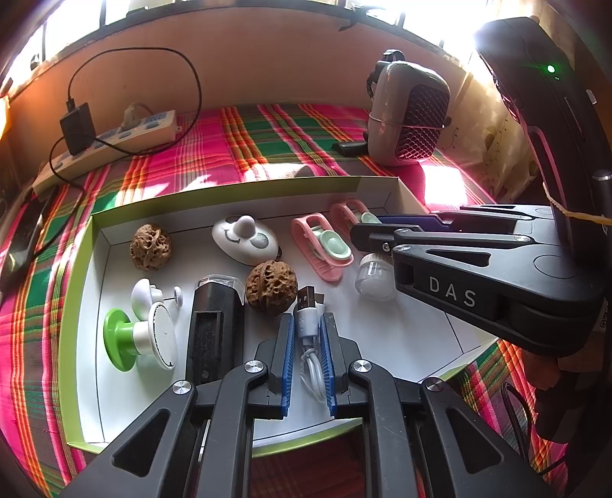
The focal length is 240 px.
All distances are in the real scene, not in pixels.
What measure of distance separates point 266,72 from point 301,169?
0.259 metres

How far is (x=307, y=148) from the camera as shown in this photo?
260mm

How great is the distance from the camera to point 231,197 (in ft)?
0.484

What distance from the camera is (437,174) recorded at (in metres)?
0.283

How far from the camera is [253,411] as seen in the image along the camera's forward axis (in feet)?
0.212

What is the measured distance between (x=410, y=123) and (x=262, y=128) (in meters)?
0.192

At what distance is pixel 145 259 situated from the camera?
116mm

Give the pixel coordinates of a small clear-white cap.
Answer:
(375, 276)

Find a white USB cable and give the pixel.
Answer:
(308, 326)

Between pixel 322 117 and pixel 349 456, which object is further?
pixel 322 117

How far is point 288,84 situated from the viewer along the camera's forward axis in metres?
0.340

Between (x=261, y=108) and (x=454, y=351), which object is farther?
(x=261, y=108)

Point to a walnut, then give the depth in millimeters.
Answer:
[271, 287], 116 millimeters

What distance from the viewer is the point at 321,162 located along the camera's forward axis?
242 millimetres

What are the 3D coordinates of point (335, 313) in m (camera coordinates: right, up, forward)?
(0.018, -0.031, 0.138)

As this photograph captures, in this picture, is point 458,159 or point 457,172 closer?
point 457,172

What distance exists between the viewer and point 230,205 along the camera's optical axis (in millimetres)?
152

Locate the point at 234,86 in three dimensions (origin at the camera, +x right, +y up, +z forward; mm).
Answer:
(-123, 299, 310)

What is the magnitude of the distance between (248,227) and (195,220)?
1.91 inches

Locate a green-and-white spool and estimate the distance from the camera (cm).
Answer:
(140, 338), 8.5 cm

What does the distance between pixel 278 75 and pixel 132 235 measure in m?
0.364

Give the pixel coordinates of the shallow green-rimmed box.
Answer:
(82,245)

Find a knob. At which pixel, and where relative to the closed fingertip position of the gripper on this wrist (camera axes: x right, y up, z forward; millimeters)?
(244, 239), offset (-35, 47, 2)
